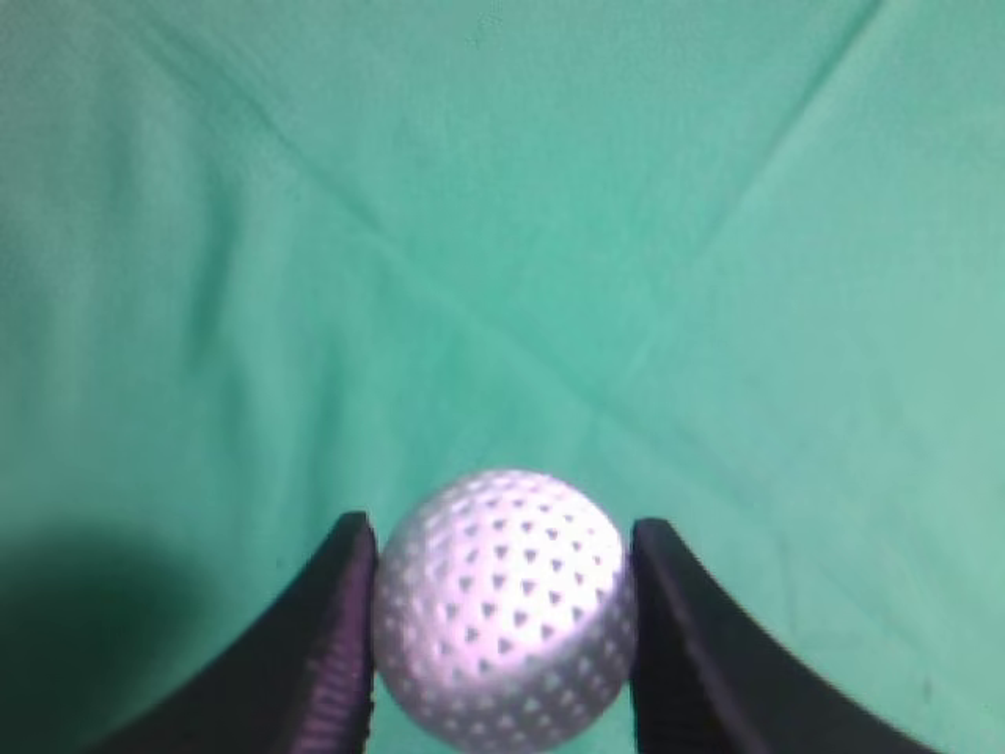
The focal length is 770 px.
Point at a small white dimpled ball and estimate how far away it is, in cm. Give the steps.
Location: (504, 603)
Opposite edges: (374, 611), (635, 611)
Apparent span = 635 - 374 = 261 px
Physical span: about 3.4 cm
Distance from the camera = focal length * physical span / apparent span = 770 * 3.4 / 261 = 10.0 cm
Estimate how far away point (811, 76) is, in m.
0.30
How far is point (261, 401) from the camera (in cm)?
27.1
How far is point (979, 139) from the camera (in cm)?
29.2
